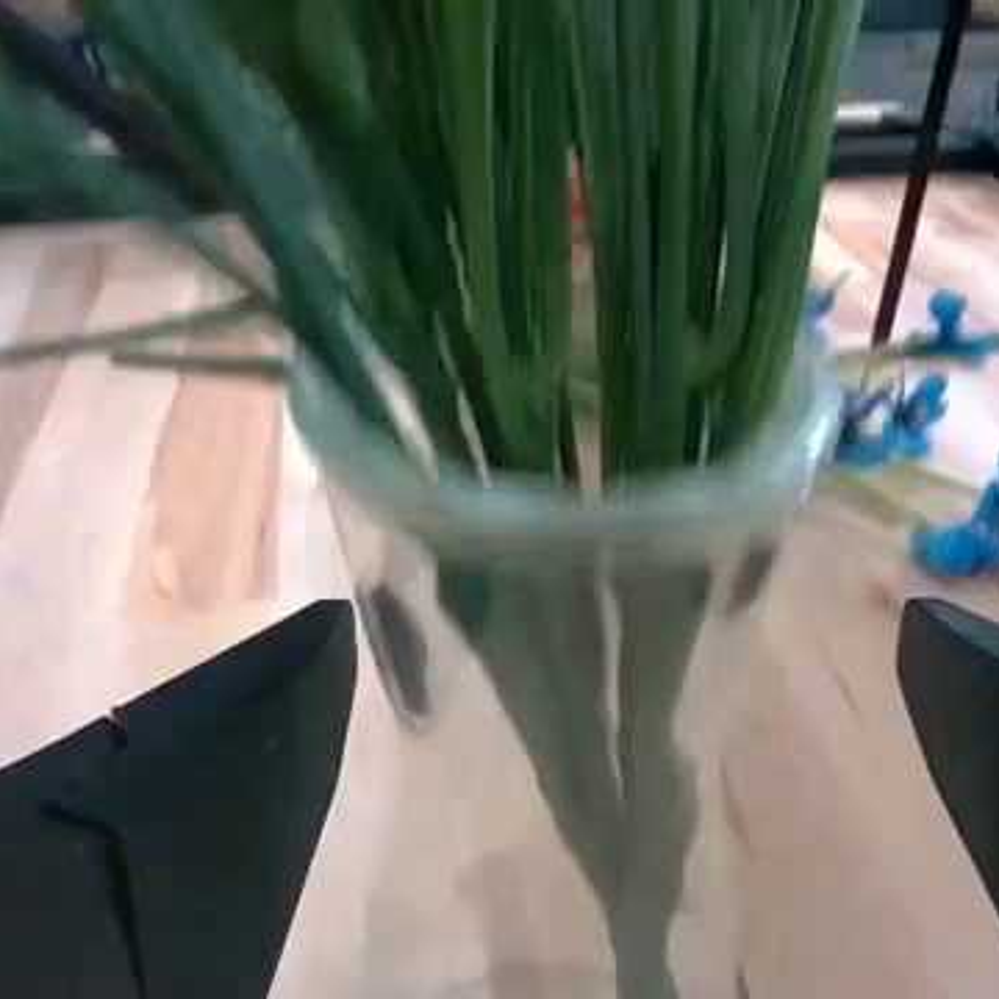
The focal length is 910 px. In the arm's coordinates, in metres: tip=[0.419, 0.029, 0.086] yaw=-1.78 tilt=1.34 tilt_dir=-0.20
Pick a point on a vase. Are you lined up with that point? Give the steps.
Vase: pixel (545, 928)
Where the gripper would land, going straight down: (653, 645)
Gap right in the image ≈ -0.017 m
Gap up in the image ≈ 0.020 m (measured in the arm's xy plane; from this camera angle, the point appears below the landing spot)
Image right, in the arm's axes = (cos(yaw), sin(yaw)) = (cos(-1.78), sin(-1.78)) = (-0.208, -0.978)
Image up, in the arm's axes = (-sin(yaw), cos(yaw)) = (0.978, -0.208)
Move = gap right · image right + gap up · image up = -0.017 · (-0.208, -0.978) + 0.020 · (0.978, -0.208) = (0.023, 0.012) m
Goal = tip + move = (0.419, 0.029) + (0.023, 0.012) = (0.442, 0.041) m
Length of the move = √(0.023² + 0.012²) = 0.026 m
Lined up (within 0.02 m)? 0.026 ≥ 0.02, so no
